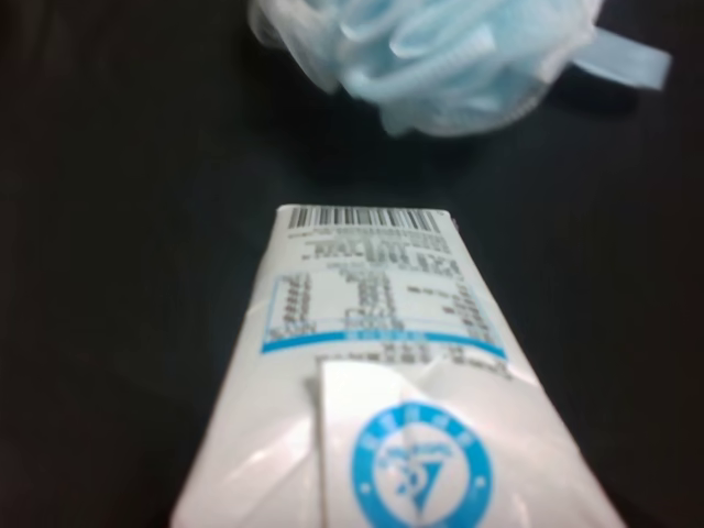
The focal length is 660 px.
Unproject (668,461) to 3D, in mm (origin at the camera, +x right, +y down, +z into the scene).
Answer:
(176, 107, 370)

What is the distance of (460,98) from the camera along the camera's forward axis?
0.934 ft

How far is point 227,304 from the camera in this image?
32.1cm

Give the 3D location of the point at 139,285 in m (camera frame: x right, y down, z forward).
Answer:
(-0.099, 0.008, 0.313)

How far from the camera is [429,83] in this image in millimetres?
272

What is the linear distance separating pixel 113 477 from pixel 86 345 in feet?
0.209

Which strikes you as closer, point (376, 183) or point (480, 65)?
point (480, 65)

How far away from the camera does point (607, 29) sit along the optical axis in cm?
35.3

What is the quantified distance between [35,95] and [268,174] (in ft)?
0.358

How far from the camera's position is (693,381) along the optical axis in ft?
1.218

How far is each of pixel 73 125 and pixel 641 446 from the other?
33.4cm

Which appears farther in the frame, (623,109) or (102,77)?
(623,109)

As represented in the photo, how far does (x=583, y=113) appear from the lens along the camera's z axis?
351mm

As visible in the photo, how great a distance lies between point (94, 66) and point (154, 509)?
209mm

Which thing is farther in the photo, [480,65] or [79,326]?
[79,326]

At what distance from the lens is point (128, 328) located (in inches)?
12.30

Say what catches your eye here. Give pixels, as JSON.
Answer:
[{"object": "carton", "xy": [374, 363]}]

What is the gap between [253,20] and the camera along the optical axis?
299mm
